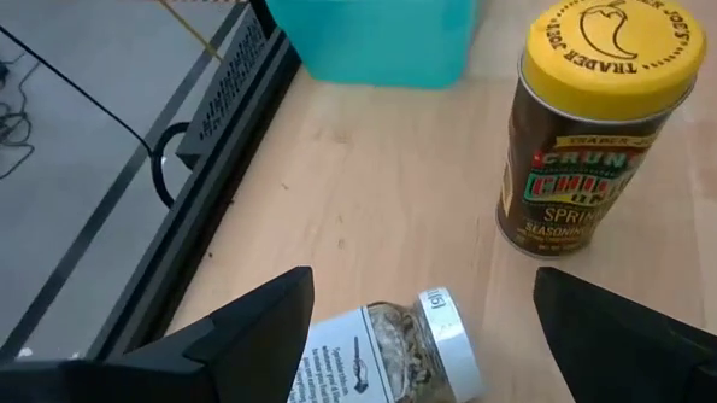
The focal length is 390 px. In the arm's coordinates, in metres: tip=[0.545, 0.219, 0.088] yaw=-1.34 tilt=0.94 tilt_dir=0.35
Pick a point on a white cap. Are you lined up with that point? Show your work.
White cap: at (451, 346)
Where the gripper would land if it went straight down: (434, 330)
Offset right in the picture ≈ 0.005 m
Offset up in the picture ≈ -0.005 m
Picture right, in the arm's axes = (cos(yaw), sin(yaw)) = (cos(-1.34), sin(-1.34)) = (0.229, -0.973)
Picture up, in the arm's axes = (-sin(yaw), cos(yaw)) = (0.973, 0.229)
Move = offset right * picture right + offset up * picture up = 0.005 * (0.229, -0.973) + (-0.005) * (0.973, 0.229) = (-0.004, -0.006) m
New position = tip + move = (0.545, 0.219) + (-0.004, -0.006) = (0.541, 0.213) m
Length of the move = sqrt((-0.004)^2 + (-0.006)^2) = 0.007 m
Lined up (within 0.02 m)? 0.007 < 0.02, so yes
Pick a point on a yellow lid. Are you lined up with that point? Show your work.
Yellow lid: at (612, 75)
Where the gripper would land if it went straight down: (434, 330)
Offset right in the picture ≈ 0.055 m
Offset up in the picture ≈ 0.047 m
Picture right, in the arm's axes = (cos(yaw), sin(yaw)) = (cos(-1.34), sin(-1.34)) = (0.229, -0.973)
Picture up, in the arm's axes = (-sin(yaw), cos(yaw)) = (0.973, 0.229)
Move = offset right * picture right + offset up * picture up = 0.055 * (0.229, -0.973) + 0.047 * (0.973, 0.229) = (0.058, -0.043) m
New position = tip + move = (0.545, 0.219) + (0.058, -0.043) = (0.603, 0.176) m
Length of the move = sqrt(0.058^2 + (-0.043)^2) = 0.072 m
Lined up (within 0.02 m)? 0.072 >= 0.02, so no
